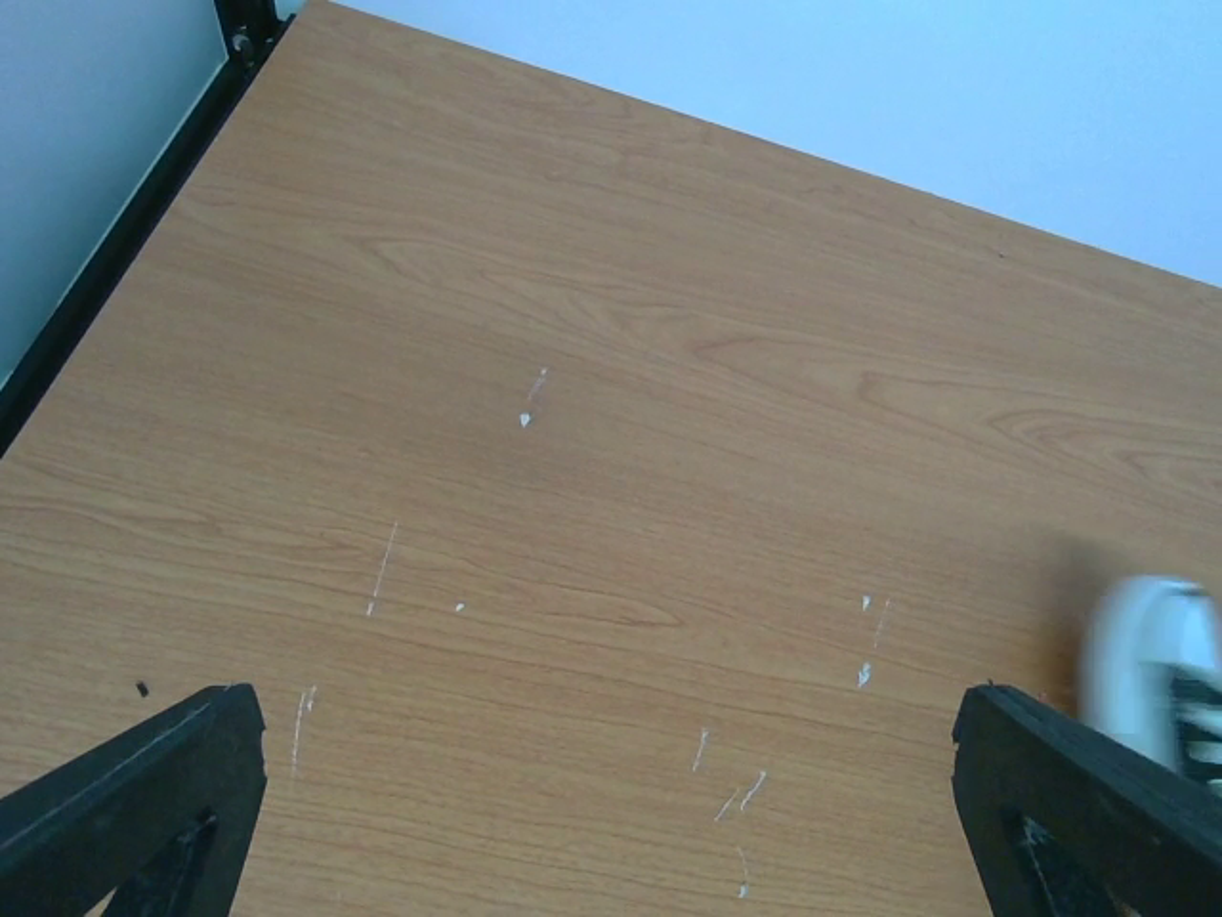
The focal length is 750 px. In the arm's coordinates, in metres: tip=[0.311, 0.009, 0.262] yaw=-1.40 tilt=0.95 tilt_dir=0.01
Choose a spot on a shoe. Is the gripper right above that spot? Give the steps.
Shoe: pixel (1152, 658)
Going straight down, the gripper lands at: (475, 821)
Gap right in the image ≈ 0.321 m
Gap up in the image ≈ 0.076 m
Image right, in the arm's axes = (cos(yaw), sin(yaw)) = (cos(-1.40), sin(-1.40)) = (0.170, -0.985)
Image up, in the arm's axes = (-sin(yaw), cos(yaw)) = (0.985, 0.170)
Move = gap right × image right + gap up × image up = 0.321 × (0.170, -0.985) + 0.076 × (0.985, 0.170) = (0.129, -0.303) m
Target = tip + move = (0.311, 0.009) + (0.129, -0.303) = (0.440, -0.294) m
Distance to move = √(0.129² + (-0.303)²) = 0.329 m
Lined up (within 0.02 m)? 0.329 ≥ 0.02, so no
